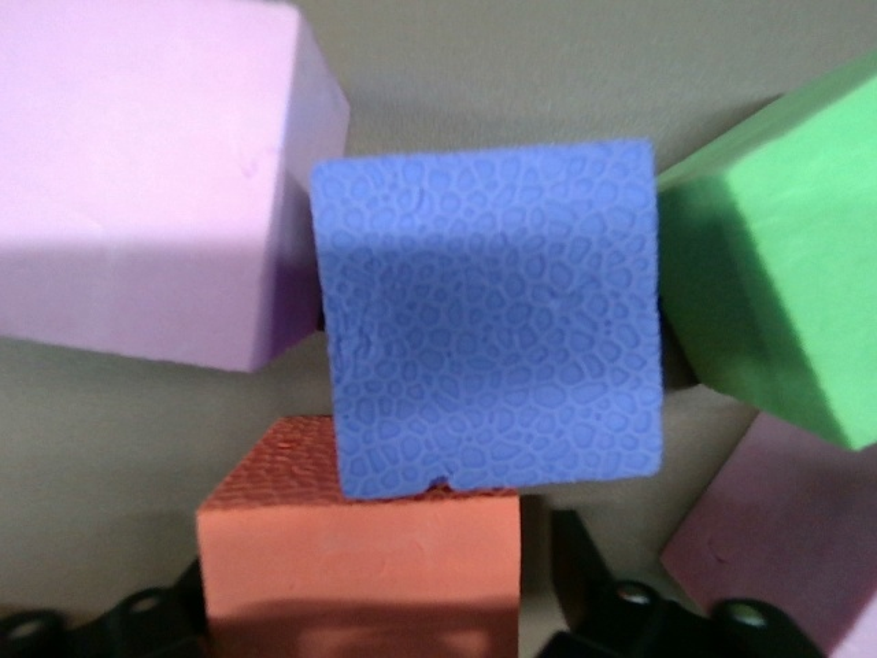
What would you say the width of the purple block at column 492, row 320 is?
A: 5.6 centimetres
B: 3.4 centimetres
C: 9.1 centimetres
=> A
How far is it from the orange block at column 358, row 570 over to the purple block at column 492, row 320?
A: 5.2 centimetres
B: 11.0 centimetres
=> A
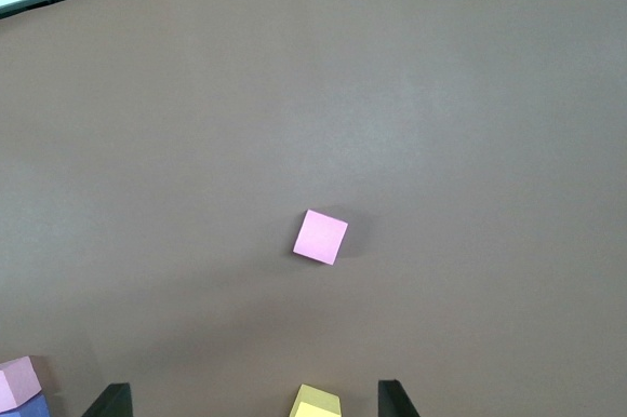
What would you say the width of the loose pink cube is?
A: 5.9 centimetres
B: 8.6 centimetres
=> A
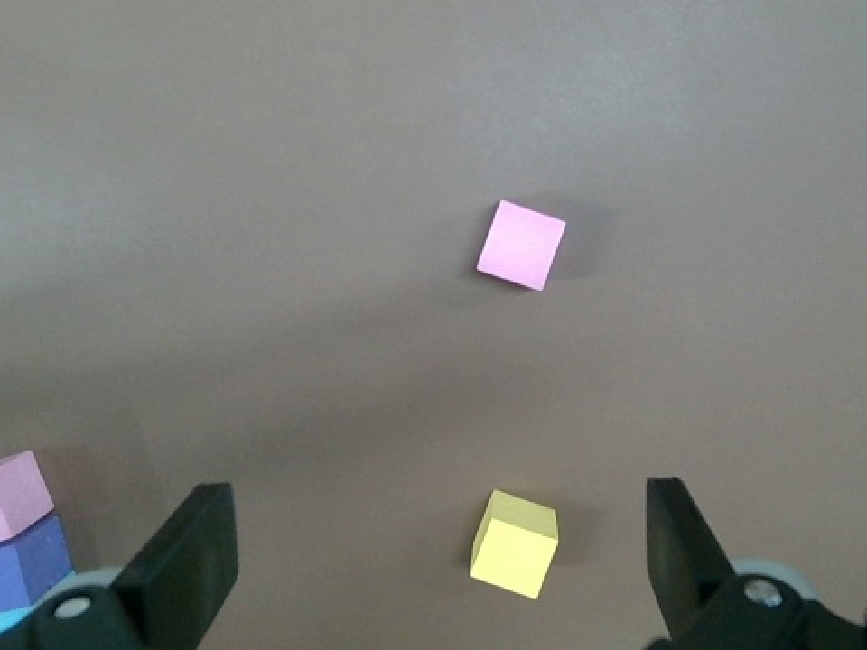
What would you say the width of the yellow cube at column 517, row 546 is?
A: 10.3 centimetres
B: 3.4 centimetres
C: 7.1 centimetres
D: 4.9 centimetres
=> C
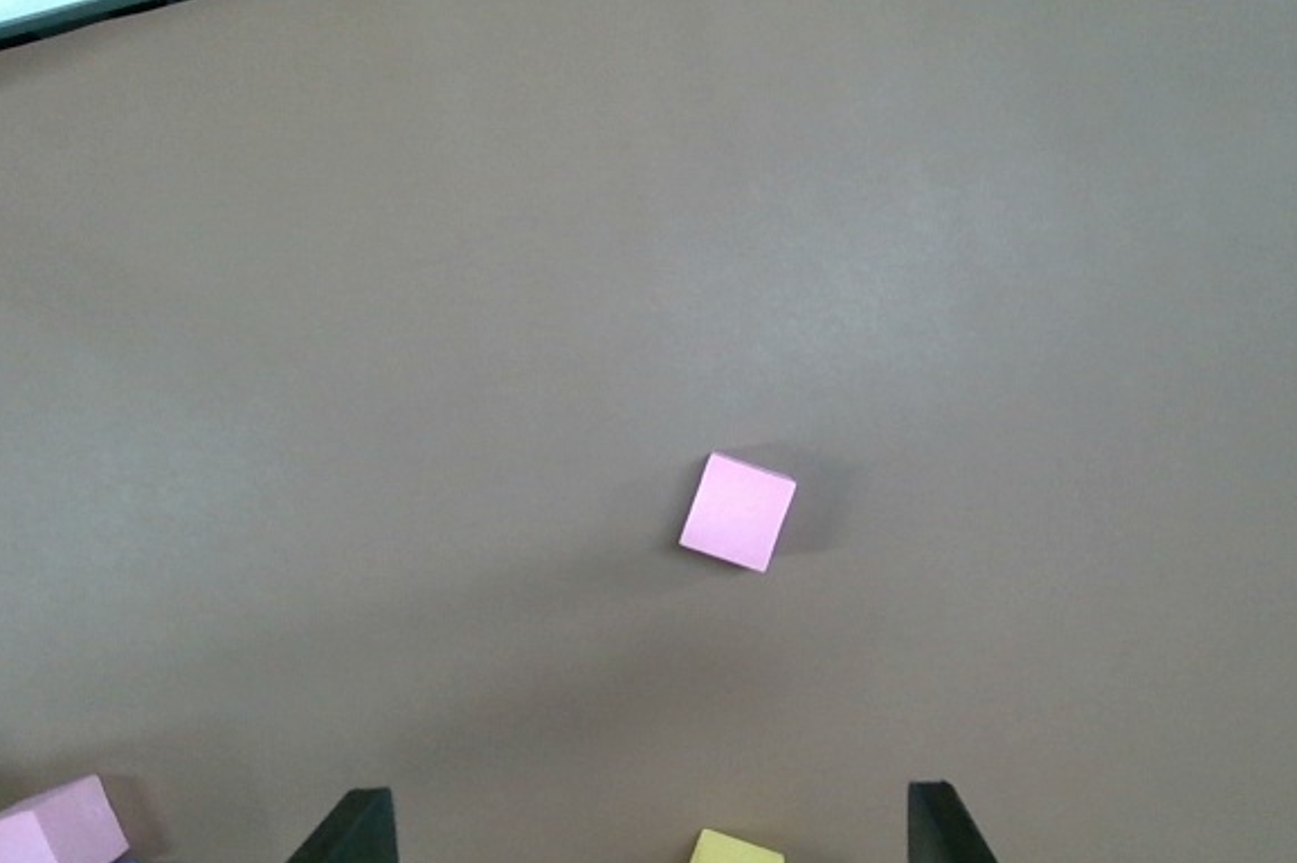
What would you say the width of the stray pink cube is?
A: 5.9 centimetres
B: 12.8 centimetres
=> A
